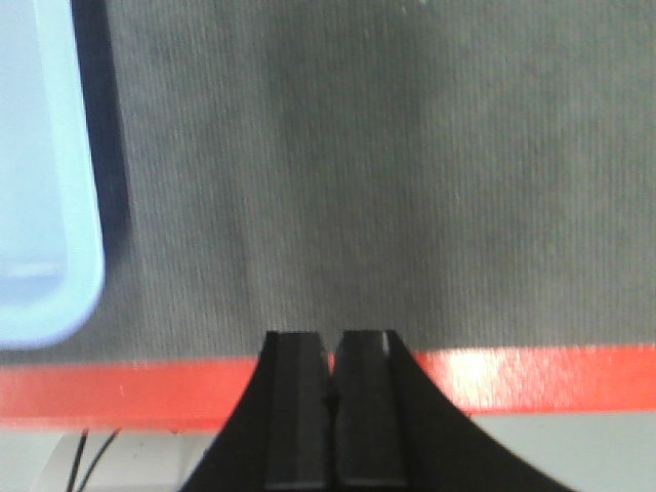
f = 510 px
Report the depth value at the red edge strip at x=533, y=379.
21.1 cm

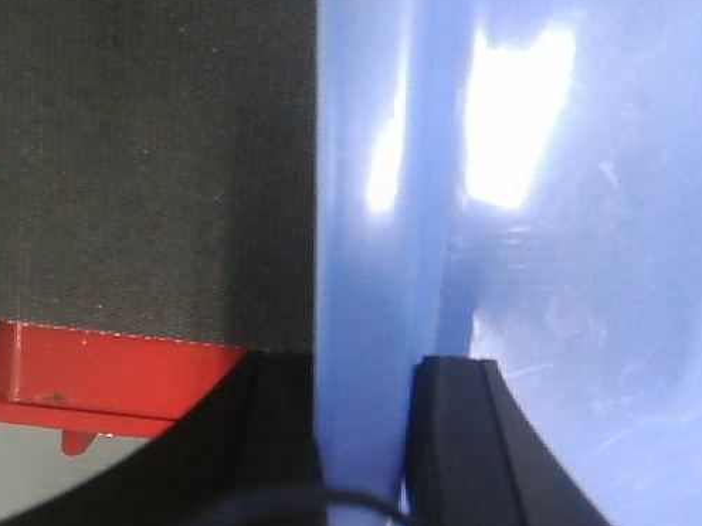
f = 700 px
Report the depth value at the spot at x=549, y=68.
14.5 cm

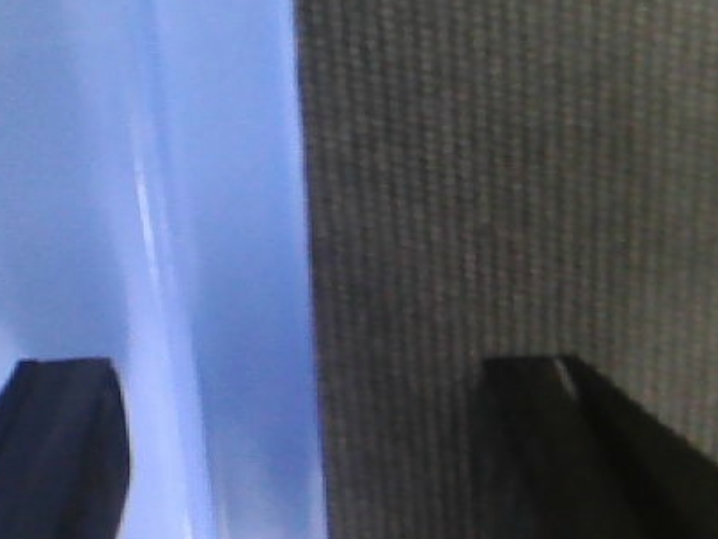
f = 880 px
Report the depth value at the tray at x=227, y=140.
10.8 cm

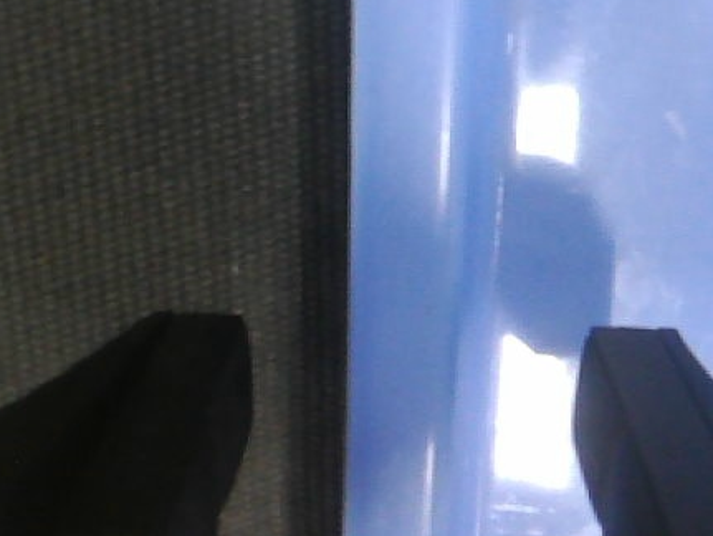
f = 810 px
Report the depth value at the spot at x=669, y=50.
11.8 cm

